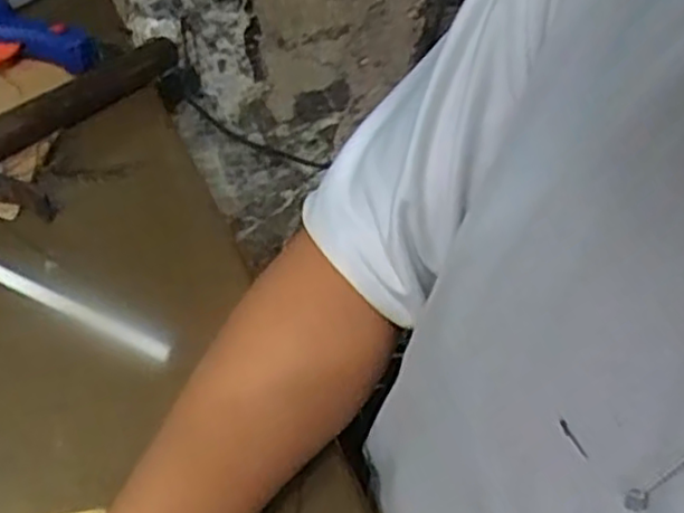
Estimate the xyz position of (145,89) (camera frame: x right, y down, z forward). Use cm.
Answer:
(-14.0, -11.9, 54.0)

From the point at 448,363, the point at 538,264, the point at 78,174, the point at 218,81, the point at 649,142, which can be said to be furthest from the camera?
the point at 218,81

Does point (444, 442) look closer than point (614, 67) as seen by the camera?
No

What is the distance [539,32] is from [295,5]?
0.990 feet

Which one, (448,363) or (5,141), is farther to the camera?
(5,141)

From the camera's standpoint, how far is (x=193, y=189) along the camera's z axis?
49.0 centimetres

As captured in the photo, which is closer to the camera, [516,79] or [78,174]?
[516,79]

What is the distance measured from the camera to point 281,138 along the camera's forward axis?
2.027 ft

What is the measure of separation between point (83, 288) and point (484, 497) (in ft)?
0.852

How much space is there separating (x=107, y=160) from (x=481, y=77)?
28.5 cm

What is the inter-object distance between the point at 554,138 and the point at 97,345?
0.263m

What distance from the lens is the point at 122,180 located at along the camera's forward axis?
484mm

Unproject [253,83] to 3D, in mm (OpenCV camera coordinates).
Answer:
(-67, -130, 571)

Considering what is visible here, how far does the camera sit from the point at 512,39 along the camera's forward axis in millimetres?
282

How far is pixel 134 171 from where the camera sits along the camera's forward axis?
490 mm

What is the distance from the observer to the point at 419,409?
29.0cm

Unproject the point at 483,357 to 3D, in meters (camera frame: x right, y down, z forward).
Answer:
(0.047, 0.034, 0.256)

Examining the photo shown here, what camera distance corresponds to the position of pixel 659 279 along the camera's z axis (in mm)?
205

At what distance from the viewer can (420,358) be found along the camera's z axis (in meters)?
0.288

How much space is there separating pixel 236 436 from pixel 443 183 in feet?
0.436

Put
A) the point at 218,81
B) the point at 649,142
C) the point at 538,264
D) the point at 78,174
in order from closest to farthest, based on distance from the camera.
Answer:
the point at 649,142, the point at 538,264, the point at 78,174, the point at 218,81

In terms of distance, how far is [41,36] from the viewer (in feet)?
1.782

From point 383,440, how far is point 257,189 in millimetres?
355
